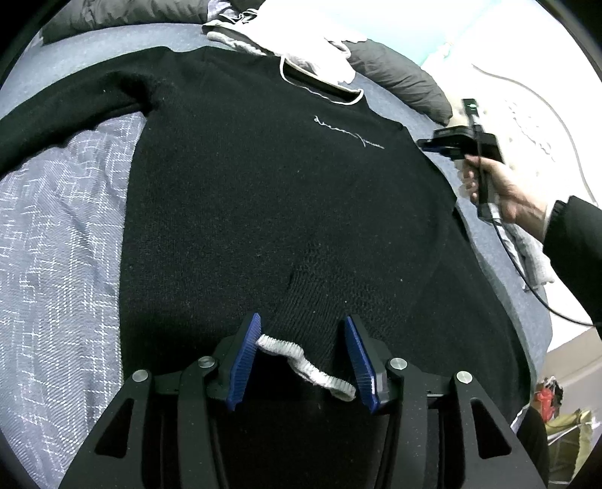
Prompt: Which is farther away in this picture, the point at (176, 246) or the point at (345, 219)?
Response: The point at (345, 219) is farther.

Prompt: What's the depth of the point at (376, 349) in this frame, in m?
Response: 0.089 meters.

Prompt: Pick the nearer of the point at (243, 100) and the point at (157, 334).
Response: The nearer one is the point at (157, 334).

Prompt: Identify the one closer to the camera: the point at (326, 165) or the point at (234, 384).
Response: The point at (234, 384).

